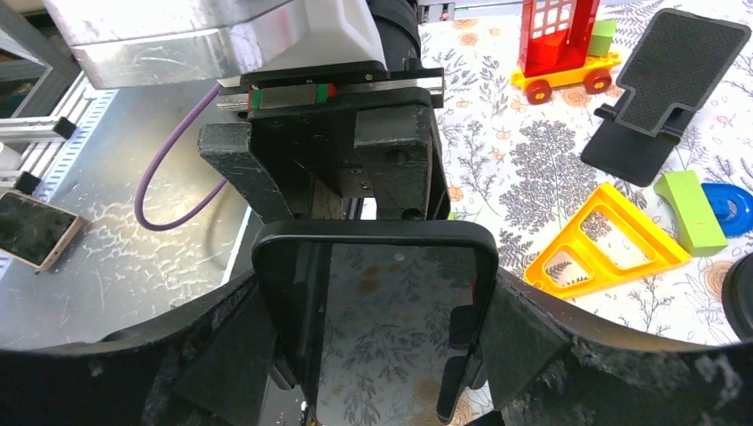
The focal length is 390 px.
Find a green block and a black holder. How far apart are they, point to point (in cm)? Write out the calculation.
Green block: at (688, 209), depth: about 32.9 cm
Black holder: at (666, 80), depth: about 31.8 cm
Offset across the image: about 11.2 cm
Depth offset = 32.9 - 31.8 = 1.1 cm
Straight-line distance = sqrt(offset across the image^2 + depth offset^2) = sqrt(11.2^2 + 1.1^2) = 11.3 cm
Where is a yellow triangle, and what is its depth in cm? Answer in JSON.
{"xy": [604, 240], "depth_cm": 35.8}
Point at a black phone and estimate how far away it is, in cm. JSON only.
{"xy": [401, 266], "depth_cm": 11.0}
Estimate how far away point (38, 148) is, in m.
0.624
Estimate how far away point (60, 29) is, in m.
0.074
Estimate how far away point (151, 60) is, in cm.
7.5
